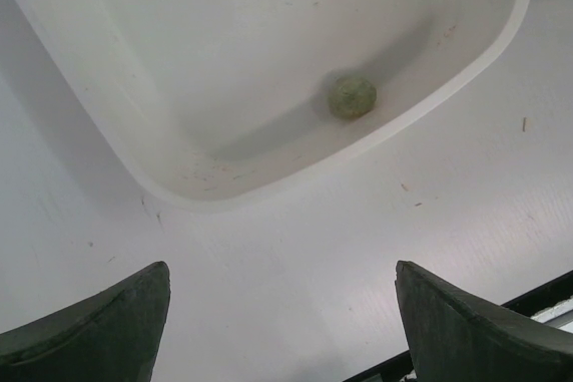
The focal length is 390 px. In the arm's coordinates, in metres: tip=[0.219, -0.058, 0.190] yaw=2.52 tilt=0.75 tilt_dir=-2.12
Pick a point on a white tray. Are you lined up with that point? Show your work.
White tray: at (200, 78)
Where the gripper would land if it went straight down: (298, 217)
Error right in the picture ≈ -0.078 m
Error up in the picture ≈ 0.113 m
Picture right, in the arm's axes = (cos(yaw), sin(yaw)) = (cos(2.52), sin(2.52)) = (-0.813, 0.582)
Picture up, in the arm's axes = (-sin(yaw), cos(yaw)) = (-0.582, -0.813)
Move = error right × picture right + error up × picture up = -0.078 × (-0.813, 0.582) + 0.113 × (-0.582, -0.813) = (-0.002, -0.137) m
New position = tip + move = (0.219, -0.058) + (-0.002, -0.137) = (0.217, -0.195) m
Distance to move = √((-0.002)² + (-0.137)²) = 0.137 m
Lined up (within 0.02 m)? 0.137 ≥ 0.02, so no
